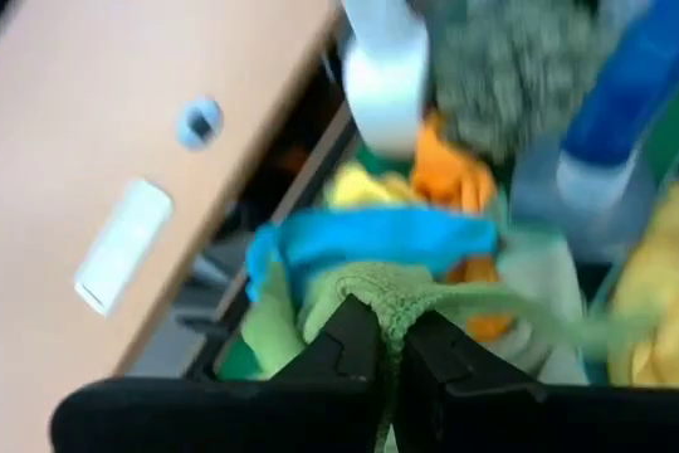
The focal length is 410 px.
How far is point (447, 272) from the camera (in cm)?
32.1
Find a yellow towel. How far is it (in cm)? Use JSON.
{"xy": [673, 278], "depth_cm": 28.4}
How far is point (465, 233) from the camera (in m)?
0.317
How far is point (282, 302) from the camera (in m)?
0.320
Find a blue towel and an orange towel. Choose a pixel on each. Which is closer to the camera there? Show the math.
Blue towel: at (402, 234), depth ~ 33.0 cm
Orange towel: at (453, 178), depth ~ 38.8 cm
Comparison: 33.0 < 38.8
Closer: blue towel
